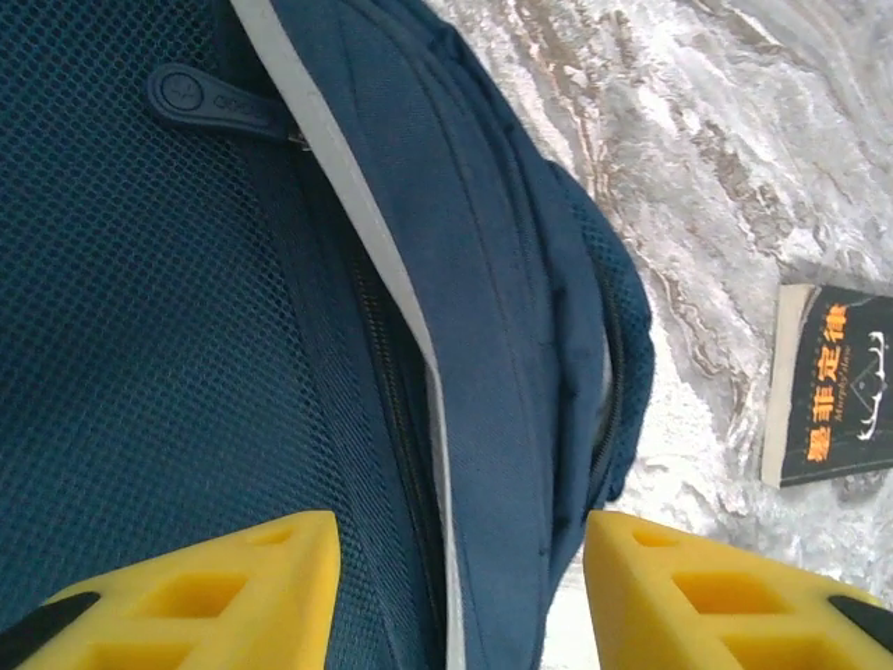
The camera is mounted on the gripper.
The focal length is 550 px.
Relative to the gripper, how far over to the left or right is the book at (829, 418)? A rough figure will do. 0.29 metres to the right, roughly.
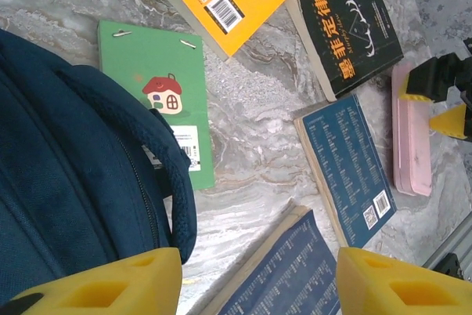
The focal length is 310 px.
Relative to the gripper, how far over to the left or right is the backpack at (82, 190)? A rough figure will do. 0.10 metres to the left, roughly.
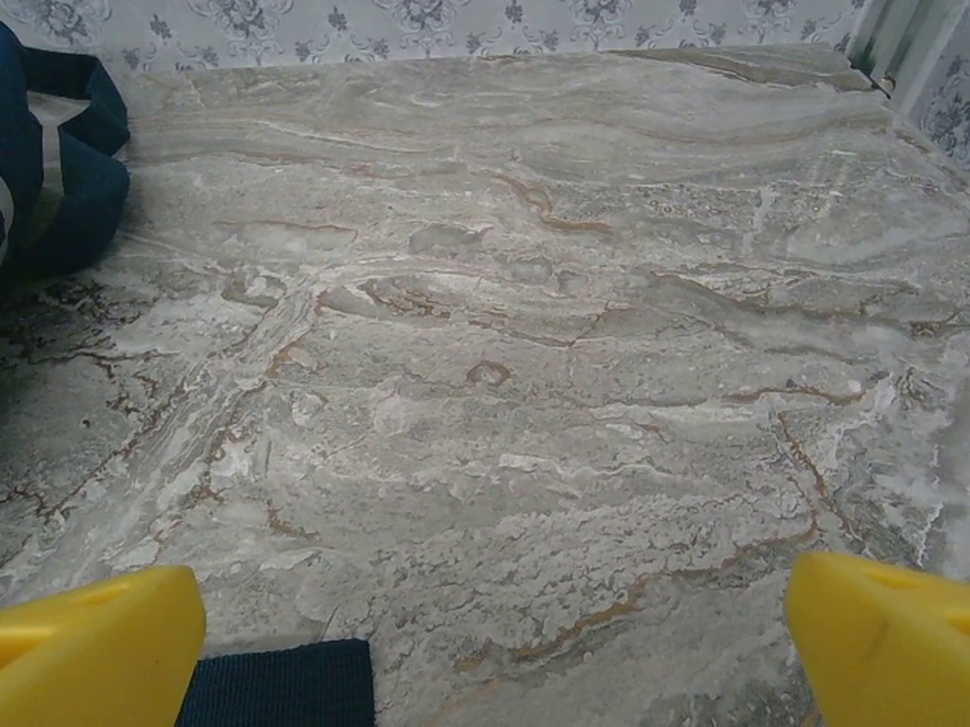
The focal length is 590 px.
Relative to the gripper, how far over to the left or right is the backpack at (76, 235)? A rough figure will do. 0.16 metres to the left, roughly.
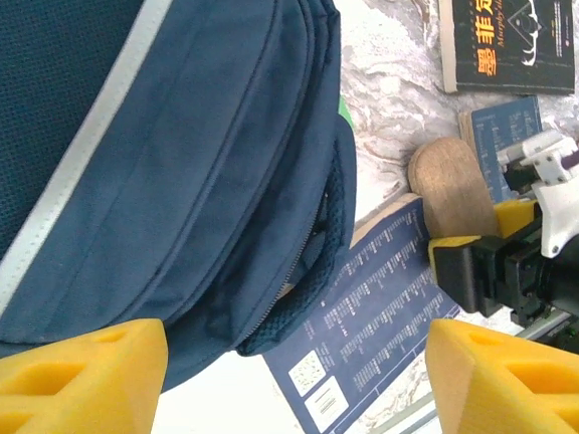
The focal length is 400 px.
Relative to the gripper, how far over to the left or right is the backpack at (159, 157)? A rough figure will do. 0.06 metres to the left, roughly.
